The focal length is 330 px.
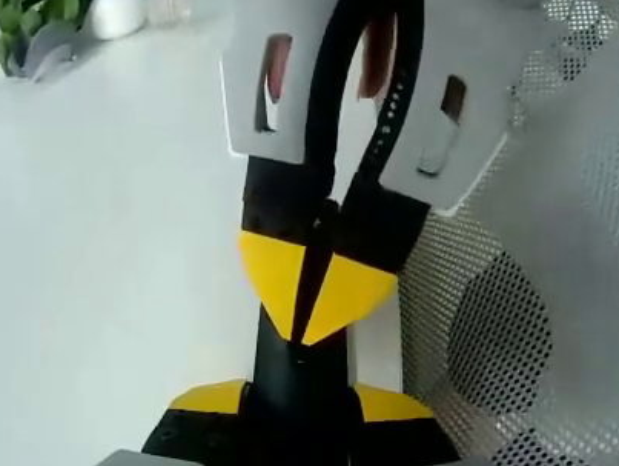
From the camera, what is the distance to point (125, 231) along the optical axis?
172mm

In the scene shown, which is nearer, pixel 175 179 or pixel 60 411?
pixel 60 411

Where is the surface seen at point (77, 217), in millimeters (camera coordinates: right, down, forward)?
(-153, -9, 175)

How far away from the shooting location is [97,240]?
0.17 metres

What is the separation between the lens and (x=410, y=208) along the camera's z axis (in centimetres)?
8.3

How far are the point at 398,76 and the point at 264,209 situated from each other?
5.1cm

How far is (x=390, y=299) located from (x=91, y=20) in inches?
24.54

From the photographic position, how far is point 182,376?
125 millimetres

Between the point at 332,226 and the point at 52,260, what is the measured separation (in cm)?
17.5

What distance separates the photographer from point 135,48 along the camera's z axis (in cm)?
38.8

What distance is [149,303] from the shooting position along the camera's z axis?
145mm

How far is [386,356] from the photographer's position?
0.443ft

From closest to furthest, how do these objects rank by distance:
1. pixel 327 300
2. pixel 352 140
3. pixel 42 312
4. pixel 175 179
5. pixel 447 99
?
pixel 447 99 < pixel 327 300 < pixel 42 312 < pixel 175 179 < pixel 352 140

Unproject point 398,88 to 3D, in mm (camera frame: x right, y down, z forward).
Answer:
(22, -35, 71)

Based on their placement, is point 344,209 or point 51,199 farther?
point 51,199

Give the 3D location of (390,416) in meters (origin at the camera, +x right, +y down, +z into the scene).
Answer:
(0.024, 0.054, 0.083)

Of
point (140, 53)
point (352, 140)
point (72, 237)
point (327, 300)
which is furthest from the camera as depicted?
point (140, 53)

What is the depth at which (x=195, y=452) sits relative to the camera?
0.07 metres

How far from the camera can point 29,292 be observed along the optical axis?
136mm

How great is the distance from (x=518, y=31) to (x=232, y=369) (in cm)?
15.4

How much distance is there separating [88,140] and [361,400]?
0.938ft

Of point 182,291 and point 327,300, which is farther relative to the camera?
point 182,291

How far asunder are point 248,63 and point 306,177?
3.4 centimetres
